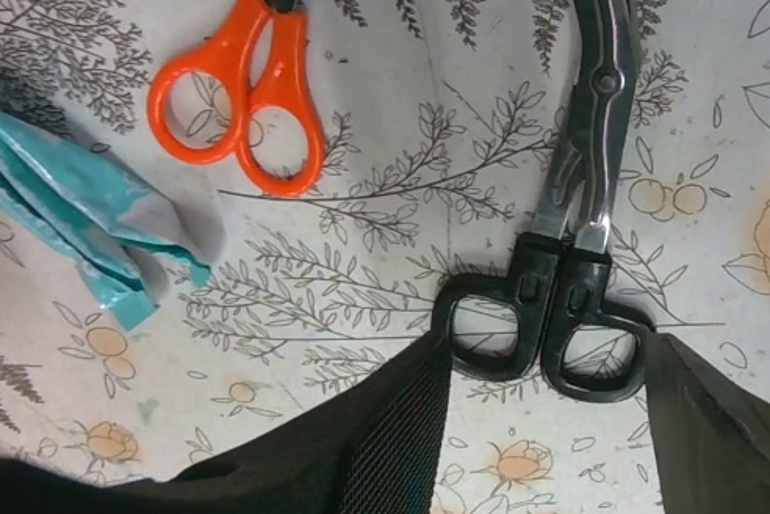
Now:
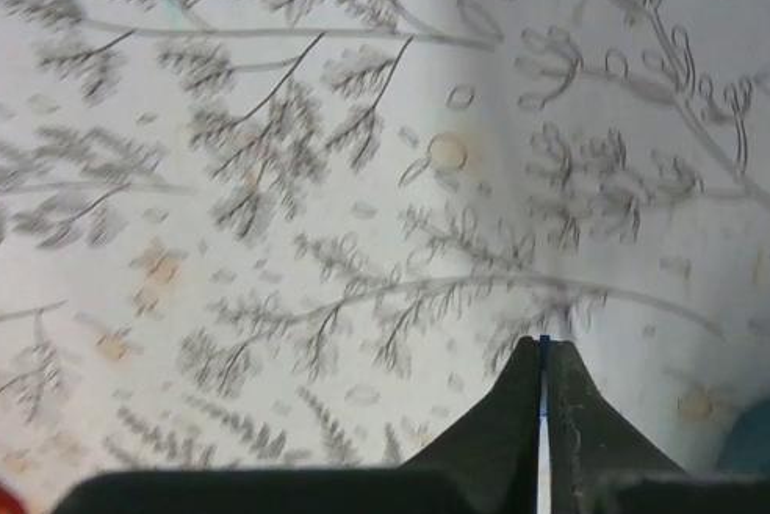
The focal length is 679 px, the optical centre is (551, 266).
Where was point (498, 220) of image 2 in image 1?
out of view
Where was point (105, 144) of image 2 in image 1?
out of view
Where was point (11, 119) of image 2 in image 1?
out of view
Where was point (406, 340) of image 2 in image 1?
out of view
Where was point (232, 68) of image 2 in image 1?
out of view
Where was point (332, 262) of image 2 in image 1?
out of view
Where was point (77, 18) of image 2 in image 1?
out of view
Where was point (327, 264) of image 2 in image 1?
out of view
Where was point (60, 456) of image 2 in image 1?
out of view
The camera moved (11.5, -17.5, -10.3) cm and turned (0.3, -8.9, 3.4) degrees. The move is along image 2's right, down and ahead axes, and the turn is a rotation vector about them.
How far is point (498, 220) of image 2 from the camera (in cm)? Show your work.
In image 1: out of view, so can't triangulate
Depth ≈ 16.0 cm
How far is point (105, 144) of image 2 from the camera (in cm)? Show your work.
In image 1: out of view, so can't triangulate
Depth ≈ 17.2 cm
